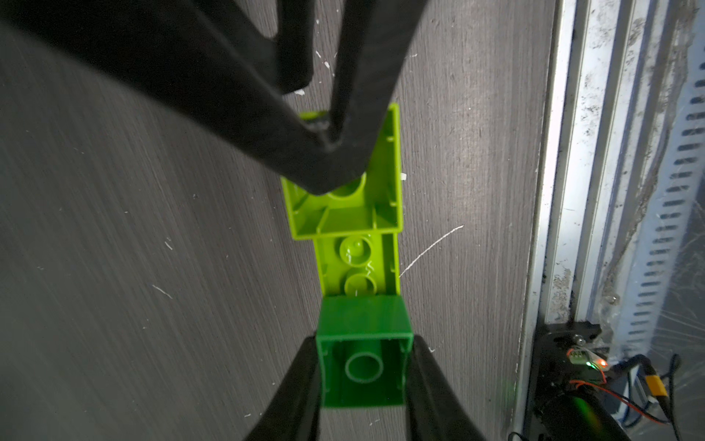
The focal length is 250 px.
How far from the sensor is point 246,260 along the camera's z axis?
23.8 cm

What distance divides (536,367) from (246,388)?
328 millimetres

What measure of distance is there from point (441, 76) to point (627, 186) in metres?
0.180

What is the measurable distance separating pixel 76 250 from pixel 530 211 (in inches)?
16.90

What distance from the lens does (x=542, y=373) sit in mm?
264

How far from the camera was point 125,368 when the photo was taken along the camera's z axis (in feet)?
0.943

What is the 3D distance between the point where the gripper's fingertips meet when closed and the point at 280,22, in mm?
111

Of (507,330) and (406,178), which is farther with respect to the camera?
(507,330)

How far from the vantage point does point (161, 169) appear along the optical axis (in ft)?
0.695

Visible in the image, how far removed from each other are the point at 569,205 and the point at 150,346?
0.446 meters

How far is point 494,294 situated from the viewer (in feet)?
0.802

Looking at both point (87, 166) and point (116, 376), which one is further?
point (116, 376)

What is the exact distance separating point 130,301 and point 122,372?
103mm

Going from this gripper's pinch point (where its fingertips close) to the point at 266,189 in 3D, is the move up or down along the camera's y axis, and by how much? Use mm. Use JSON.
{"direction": "up", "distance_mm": 69}

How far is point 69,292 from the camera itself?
0.255 metres

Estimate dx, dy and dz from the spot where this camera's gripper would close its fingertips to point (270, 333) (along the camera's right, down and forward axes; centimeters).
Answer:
(-9.6, 7.1, 16.9)

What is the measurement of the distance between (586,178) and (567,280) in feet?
0.307

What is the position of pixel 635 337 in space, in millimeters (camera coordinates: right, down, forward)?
(283, 121, 252)

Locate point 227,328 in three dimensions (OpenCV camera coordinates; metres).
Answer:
(-0.141, 0.117, 0.264)

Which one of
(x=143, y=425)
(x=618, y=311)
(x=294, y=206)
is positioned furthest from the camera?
(x=143, y=425)

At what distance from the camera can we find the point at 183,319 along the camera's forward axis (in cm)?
26.2

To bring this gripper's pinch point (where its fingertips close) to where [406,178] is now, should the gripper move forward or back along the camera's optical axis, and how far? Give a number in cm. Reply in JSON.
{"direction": "forward", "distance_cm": 11.5}

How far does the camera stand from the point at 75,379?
295 millimetres

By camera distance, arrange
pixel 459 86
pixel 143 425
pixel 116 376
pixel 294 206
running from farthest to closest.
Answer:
pixel 143 425
pixel 116 376
pixel 459 86
pixel 294 206

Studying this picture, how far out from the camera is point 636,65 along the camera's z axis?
17.9 centimetres

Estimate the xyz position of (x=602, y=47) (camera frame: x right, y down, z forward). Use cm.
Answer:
(17.5, -11.1, 17.7)
